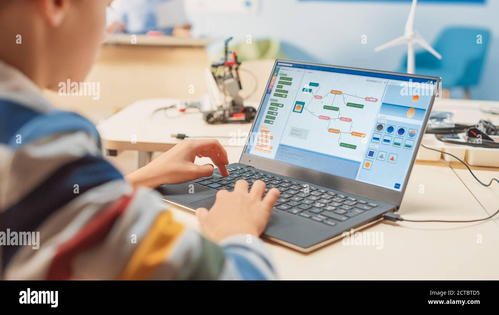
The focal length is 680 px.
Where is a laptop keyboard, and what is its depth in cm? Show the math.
Position in the image: (295, 196)
Endpoints: (195, 180), (374, 206)
Size in pixels = √((374 - 195)² + (206 - 180)²) = 181 px
Physical size ≈ 23.9 cm
Depth = focal length · physical size / size in pixels = 680 · 23.9 / 181 = 89.8 cm
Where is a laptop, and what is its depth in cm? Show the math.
Position in the image: (325, 149)
Endpoints: (191, 209), (439, 81)
Size in pixels = √((439 - 191)² + (209 - 81)²) = 279 px
Physical size ≈ 38.7 cm
Depth = focal length · physical size / size in pixels = 680 · 38.7 / 279 = 94.3 cm
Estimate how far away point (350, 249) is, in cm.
79.9
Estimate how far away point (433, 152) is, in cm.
116.6
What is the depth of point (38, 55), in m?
0.66
